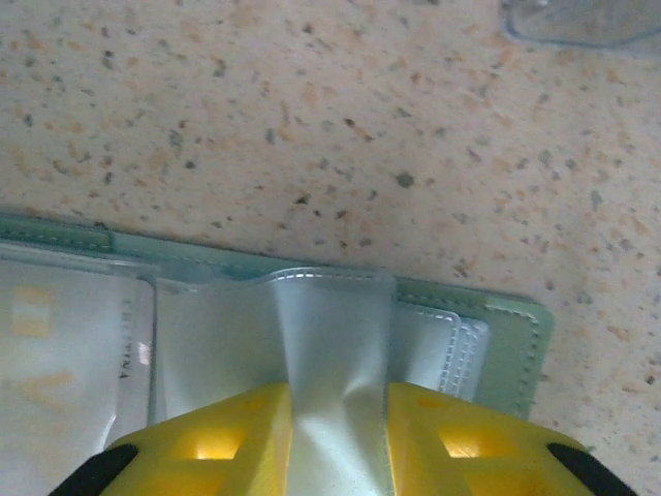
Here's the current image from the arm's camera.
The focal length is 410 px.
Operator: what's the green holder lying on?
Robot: a speckled beige surface
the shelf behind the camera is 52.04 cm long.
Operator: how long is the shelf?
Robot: 52.04 cm
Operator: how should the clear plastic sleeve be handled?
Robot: grip it gently and turn it slowly so the thin plastic doesn't crease or tear.
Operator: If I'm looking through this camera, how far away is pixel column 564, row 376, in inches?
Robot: 3.8 in
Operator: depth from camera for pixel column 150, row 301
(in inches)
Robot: 3.6 in
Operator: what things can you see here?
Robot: a green holder with clear sleeves, yellow gripper fingers, a speckled surface, and a bit of clear plastic in the corner
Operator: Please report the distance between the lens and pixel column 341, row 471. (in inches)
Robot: 3.8 in
